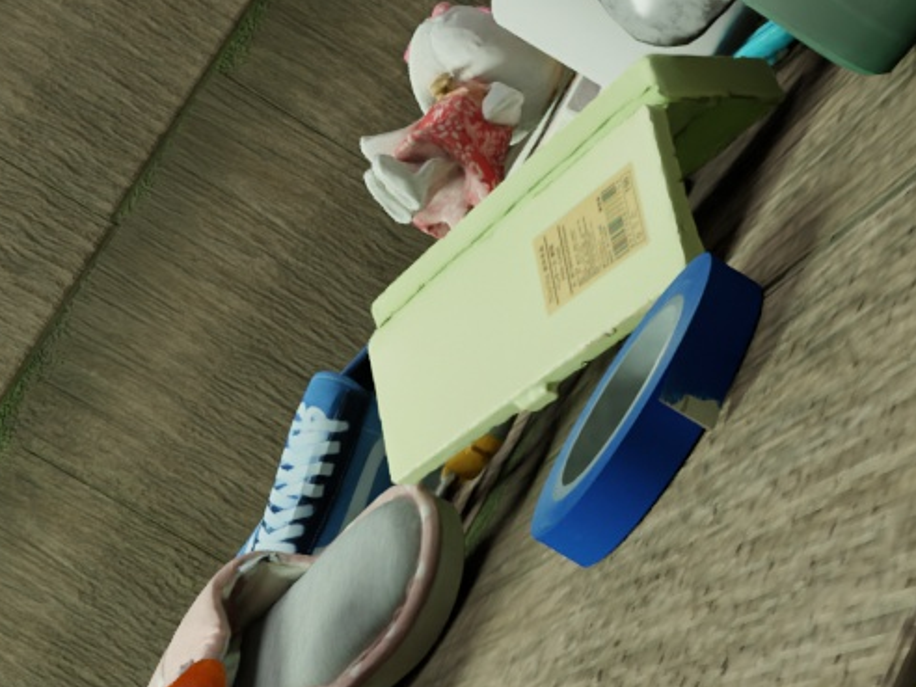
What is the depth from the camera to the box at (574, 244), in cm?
63.9
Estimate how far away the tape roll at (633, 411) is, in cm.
48.8
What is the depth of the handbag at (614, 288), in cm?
73.7
